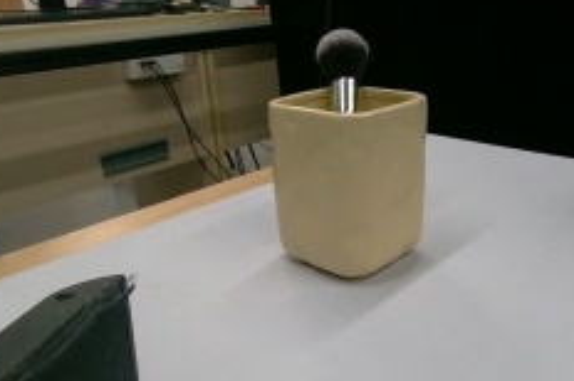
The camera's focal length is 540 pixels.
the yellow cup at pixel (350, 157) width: 9.9 centimeters
